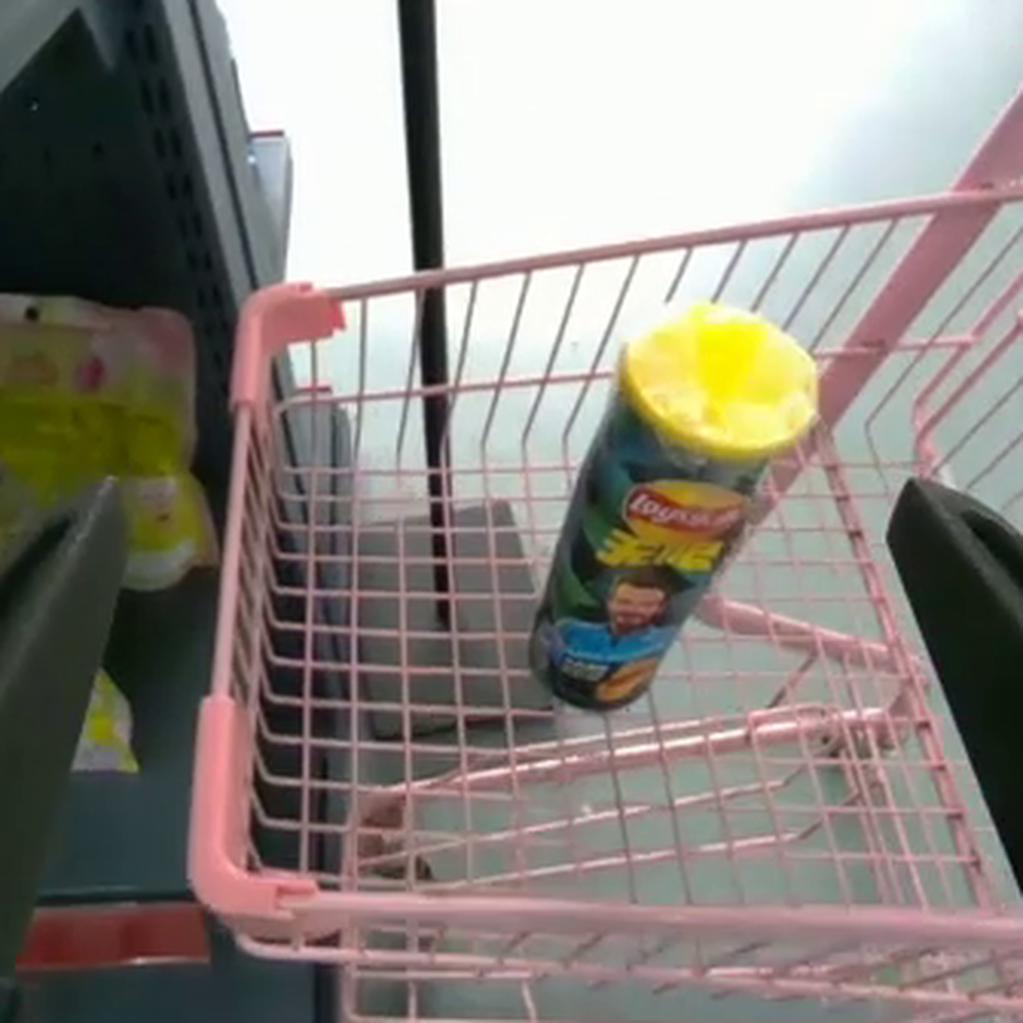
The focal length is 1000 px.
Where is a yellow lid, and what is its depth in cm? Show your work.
Location: (719, 377)
Opposite edges: (636, 339), (811, 426)
Span in pixels = sqrt((811 - 636)^2 + (426 - 339)^2) = 195 px
Actual span ≈ 6.3 cm
Depth = focal length * actual span / span in pixels = 1000 * 6.3 / 195 = 32.3 cm
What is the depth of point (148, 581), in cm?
59.3
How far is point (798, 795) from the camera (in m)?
0.970
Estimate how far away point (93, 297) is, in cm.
52.5
